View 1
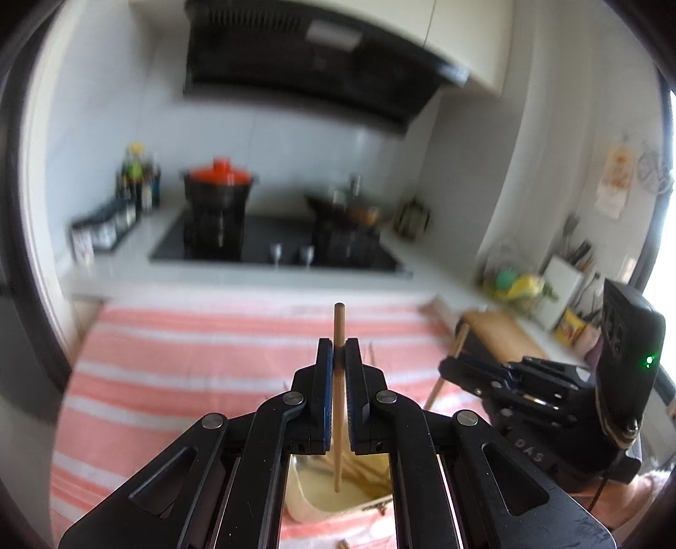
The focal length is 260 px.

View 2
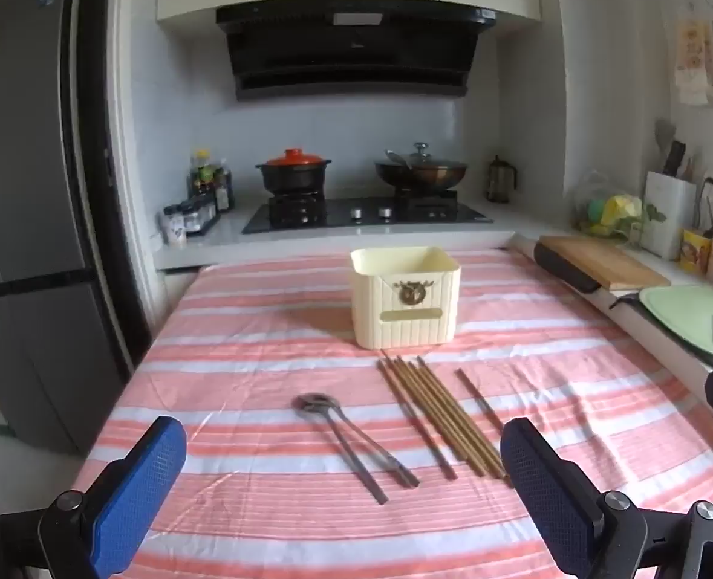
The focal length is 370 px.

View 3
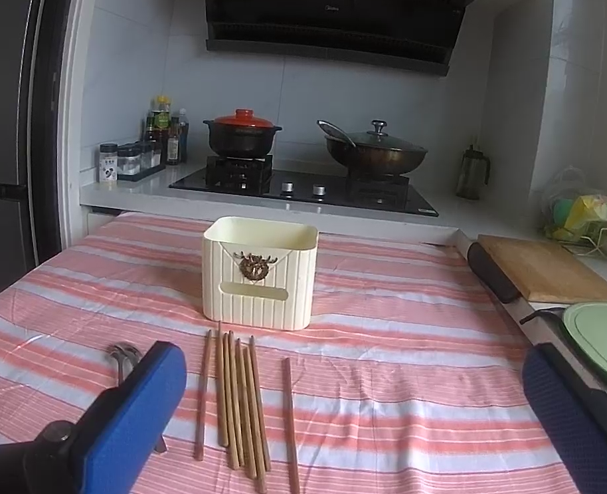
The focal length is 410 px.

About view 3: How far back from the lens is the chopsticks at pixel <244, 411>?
It's about 41.2 cm away.
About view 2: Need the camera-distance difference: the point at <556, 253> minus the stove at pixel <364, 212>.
-38.2 cm.
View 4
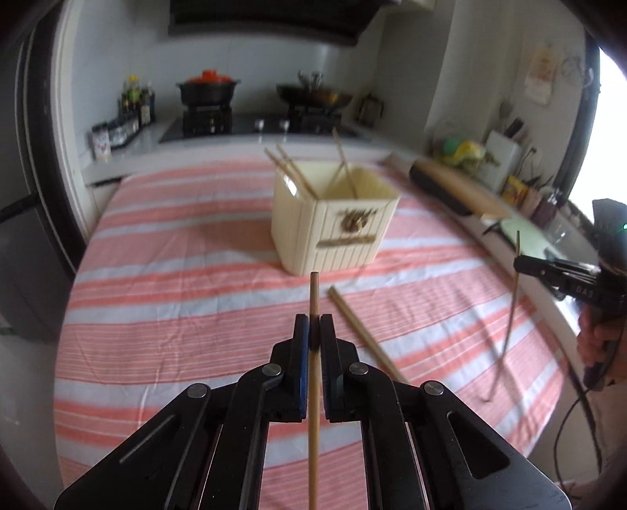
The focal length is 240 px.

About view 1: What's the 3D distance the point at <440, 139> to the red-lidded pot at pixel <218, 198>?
Roughly 96.1 cm.
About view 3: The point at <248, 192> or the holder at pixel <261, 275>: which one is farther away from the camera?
I think the point at <248, 192>.
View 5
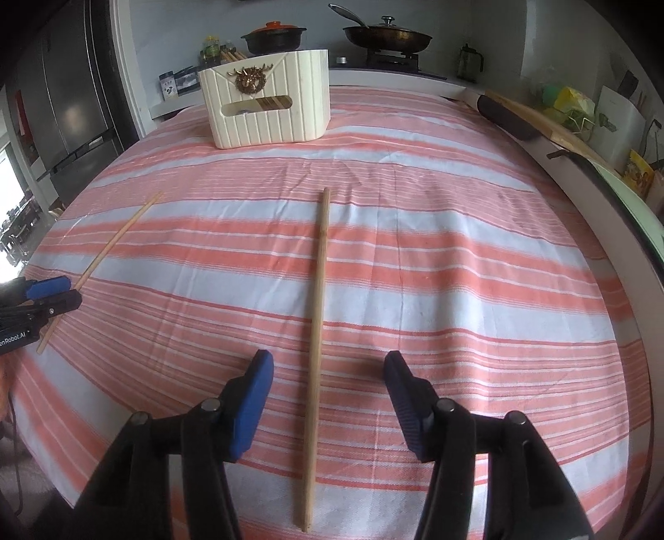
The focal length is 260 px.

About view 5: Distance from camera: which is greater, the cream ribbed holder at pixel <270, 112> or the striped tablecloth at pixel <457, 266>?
It's the cream ribbed holder.
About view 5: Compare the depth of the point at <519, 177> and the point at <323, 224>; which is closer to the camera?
The point at <323, 224> is nearer the lens.
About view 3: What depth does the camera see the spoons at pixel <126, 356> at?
46.3 cm from the camera.
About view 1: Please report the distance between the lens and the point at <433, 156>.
The depth is 103.7 cm.
